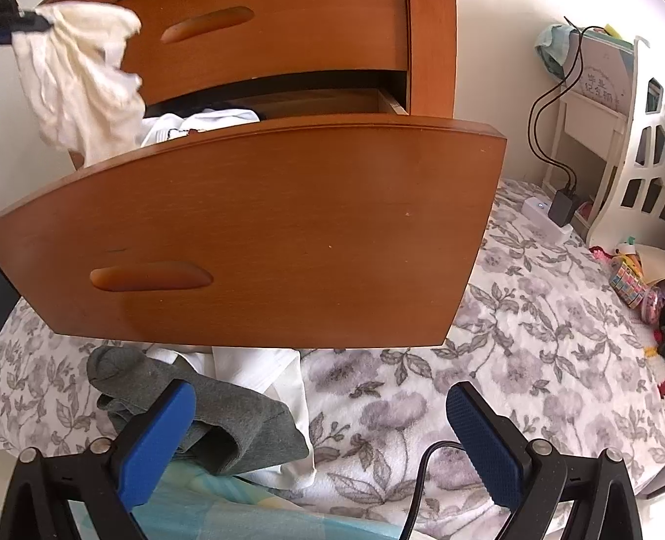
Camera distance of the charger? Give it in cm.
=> about 44.1 centimetres
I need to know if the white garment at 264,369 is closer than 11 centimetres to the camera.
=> nope
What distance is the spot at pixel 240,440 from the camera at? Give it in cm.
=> about 17.4 centimetres
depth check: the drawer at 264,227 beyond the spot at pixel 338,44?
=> nope
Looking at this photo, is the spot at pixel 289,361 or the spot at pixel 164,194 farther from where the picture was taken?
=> the spot at pixel 289,361
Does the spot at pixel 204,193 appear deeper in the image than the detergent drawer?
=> not in view
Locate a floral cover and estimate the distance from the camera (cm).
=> 534,340, 33.3 centimetres
